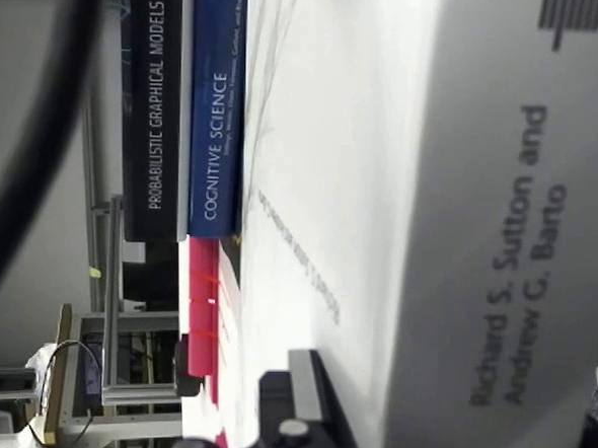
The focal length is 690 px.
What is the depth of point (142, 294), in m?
4.46
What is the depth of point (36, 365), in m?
3.08
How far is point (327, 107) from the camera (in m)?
0.15
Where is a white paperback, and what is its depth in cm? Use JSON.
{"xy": [458, 66], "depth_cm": 10.1}
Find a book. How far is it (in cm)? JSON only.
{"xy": [151, 18], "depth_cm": 45.4}
